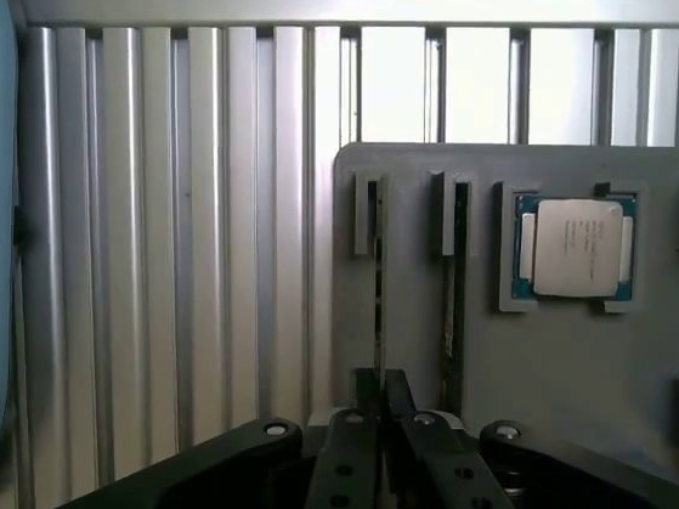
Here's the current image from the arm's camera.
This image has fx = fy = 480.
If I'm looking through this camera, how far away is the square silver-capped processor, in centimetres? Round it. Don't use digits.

twenty centimetres

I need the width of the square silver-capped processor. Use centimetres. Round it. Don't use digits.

four centimetres

